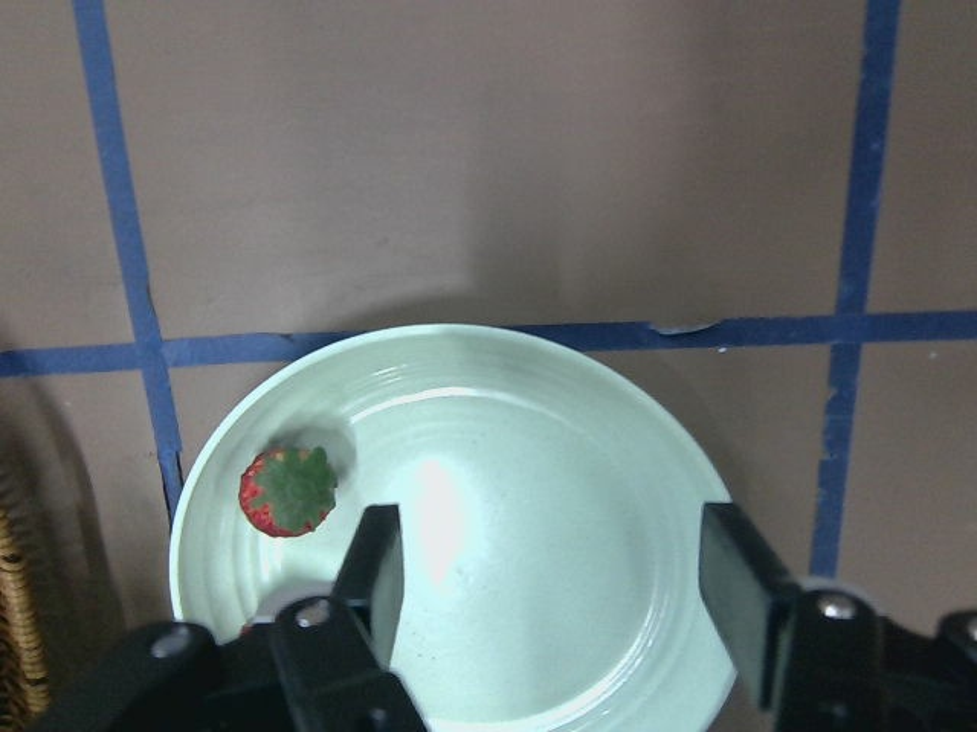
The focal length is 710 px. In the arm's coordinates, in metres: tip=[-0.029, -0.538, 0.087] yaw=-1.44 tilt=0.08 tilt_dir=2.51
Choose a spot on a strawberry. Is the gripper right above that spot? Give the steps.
Strawberry: at (286, 496)
Where the gripper would land: (553, 419)
Error right in the image ≈ -0.083 m
Error up in the image ≈ -0.018 m
Image right, in the arm's axes = (cos(yaw), sin(yaw)) = (cos(-1.44), sin(-1.44)) = (0.130, -0.991)
Image up, in the arm's axes = (-sin(yaw), cos(yaw)) = (0.991, 0.130)
Move = error right · image right + error up · image up = -0.083 · (0.130, -0.991) + (-0.018) · (0.991, 0.130) = (-0.029, 0.080) m
Goal = tip + move = (-0.029, -0.538) + (-0.029, 0.080) = (-0.058, -0.458) m
Distance to move = √((-0.029)² + 0.080²) = 0.085 m
Lined up (within 0.02 m)? 0.085 ≥ 0.02, so no
